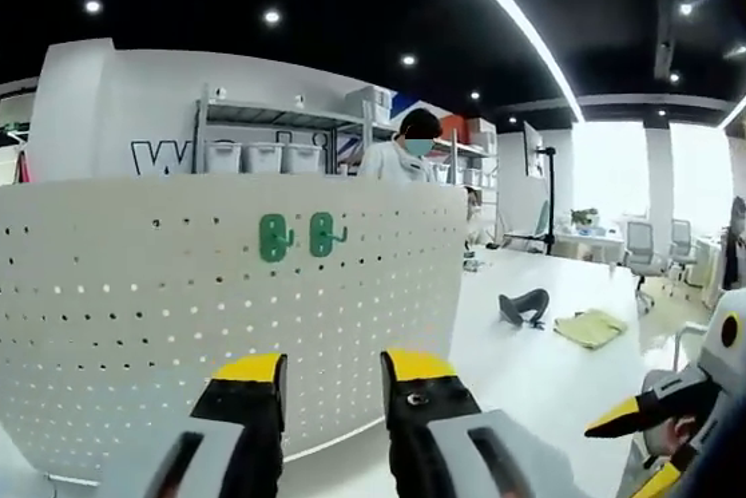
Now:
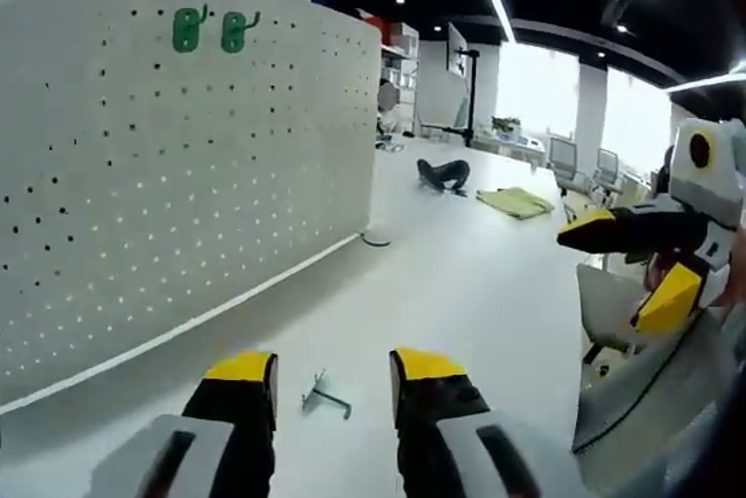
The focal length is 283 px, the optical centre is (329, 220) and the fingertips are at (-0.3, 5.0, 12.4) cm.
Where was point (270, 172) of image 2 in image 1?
[355, 339]
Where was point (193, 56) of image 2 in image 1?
[281, 265]
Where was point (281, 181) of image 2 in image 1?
[364, 346]
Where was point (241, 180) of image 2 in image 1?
[326, 348]
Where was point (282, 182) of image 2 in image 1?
[365, 347]
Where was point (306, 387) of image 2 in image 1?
out of view
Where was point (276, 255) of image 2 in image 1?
[352, 405]
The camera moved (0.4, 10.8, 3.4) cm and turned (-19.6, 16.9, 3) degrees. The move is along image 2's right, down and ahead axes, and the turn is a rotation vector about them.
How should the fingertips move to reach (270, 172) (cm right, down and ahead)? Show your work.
Same point in image 1: (355, 339)
Lens distortion: too large to triangulate
Depth by eye ~ 32.0 cm
Right of the camera ~ -6.8 cm
Down from the camera ~ -5.6 cm
Offset = (right, down, depth) - fingertips = (-6.8, -5.6, 32.0) - (-0.3, 5.0, 12.4) = (-6.5, -10.6, 19.6) cm
Is that point where the fingertips would close? no
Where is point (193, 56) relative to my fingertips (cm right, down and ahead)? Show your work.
Same point in image 1: (281, 265)
Lens distortion: too large to triangulate
Depth by eye ~ 20.2 cm
Right of the camera ~ -12.2 cm
Down from the camera ~ -14.7 cm
Offset = (right, down, depth) - fingertips = (-12.2, -14.7, 20.2) - (-0.3, 5.0, 12.4) = (-11.9, -19.7, 7.8) cm
Is that point where the fingertips would close? no
